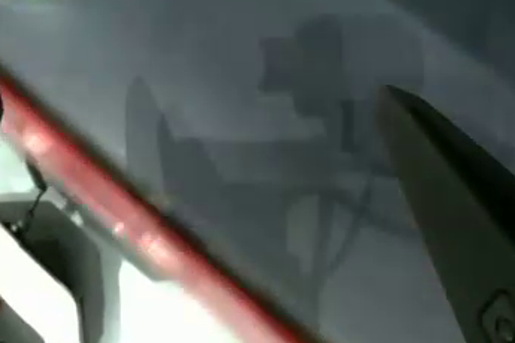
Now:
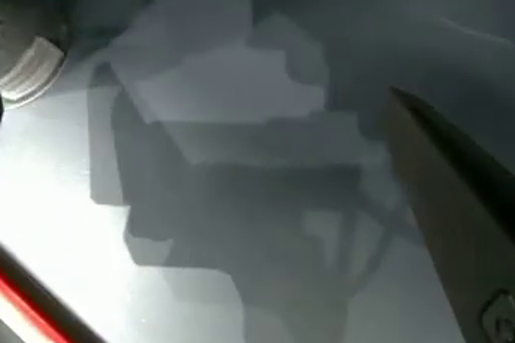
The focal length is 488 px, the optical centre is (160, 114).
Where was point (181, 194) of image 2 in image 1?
[185, 51]
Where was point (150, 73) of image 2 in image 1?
out of view
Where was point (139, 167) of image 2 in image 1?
[151, 31]
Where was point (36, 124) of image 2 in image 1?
[67, 1]
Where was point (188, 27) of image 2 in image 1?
out of view
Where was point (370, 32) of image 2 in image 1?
out of view
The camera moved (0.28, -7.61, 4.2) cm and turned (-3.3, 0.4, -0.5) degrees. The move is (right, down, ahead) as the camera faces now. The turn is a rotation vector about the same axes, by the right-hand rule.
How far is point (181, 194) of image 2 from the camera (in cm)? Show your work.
Match in image 1: (185, 51)
Lens distortion: small
With the camera's turn undone = (185, 51) rotated by (3.3, -0.4, 0.5) degrees = (182, 22)
Shift in y = 22 − 194 = -172 px
Pixels from centre = 22 − 114 = -92 px
Depth = (focal length × move down − pixels from centre × move ahead) ÷ shift = (488 × (-7.61) − (-92) × 4.2) ÷ (-172) = (-3713.68 − (-386.4)) ÷ (-172) = -3327.28 ÷ (-172) = 19.3 cm
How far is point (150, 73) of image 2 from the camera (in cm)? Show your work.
Match in image 1: out of view, so can't triangulate
Estimated depth ≈ 19.9 cm
